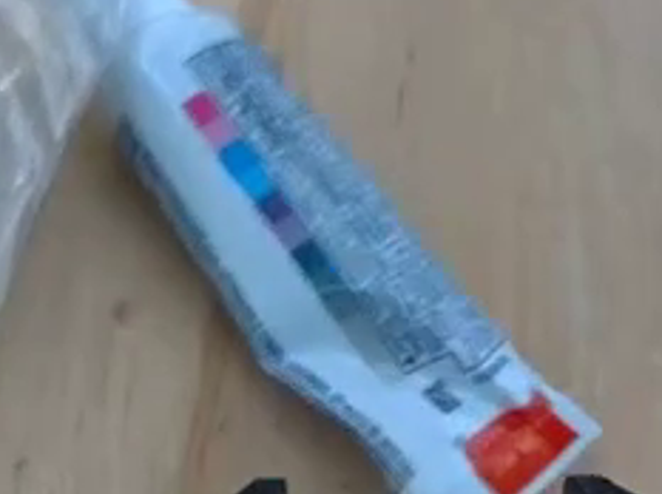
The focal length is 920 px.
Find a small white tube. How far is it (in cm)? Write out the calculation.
Location: (331, 268)
Endpoints: (222, 293), (361, 168)
Size in pixels = √((361 - 222)² + (293 - 168)²) = 187 px
Actual size ≈ 2.6 cm
Distance from the camera = focal length · actual size / size in pixels = 920 · 2.6 / 187 = 12.8 cm
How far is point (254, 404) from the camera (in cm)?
12.7
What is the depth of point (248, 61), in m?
0.128
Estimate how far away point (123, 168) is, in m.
0.138
